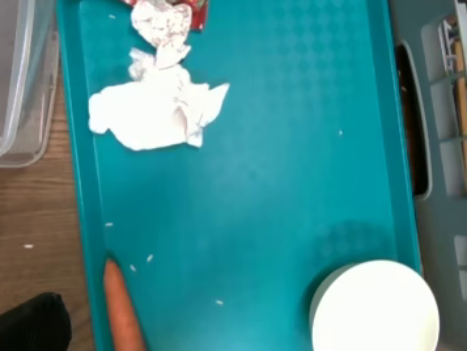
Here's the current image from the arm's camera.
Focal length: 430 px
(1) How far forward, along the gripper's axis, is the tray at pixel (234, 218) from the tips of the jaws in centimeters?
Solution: 25.9
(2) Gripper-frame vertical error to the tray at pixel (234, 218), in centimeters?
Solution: down 14.2
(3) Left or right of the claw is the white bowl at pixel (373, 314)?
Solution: right
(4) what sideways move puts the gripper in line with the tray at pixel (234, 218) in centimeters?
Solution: left 3.5
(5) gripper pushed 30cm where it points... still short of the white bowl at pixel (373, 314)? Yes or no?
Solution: no
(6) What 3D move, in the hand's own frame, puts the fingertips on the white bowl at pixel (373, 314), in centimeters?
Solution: right 8.7, down 20.5, forward 20.3
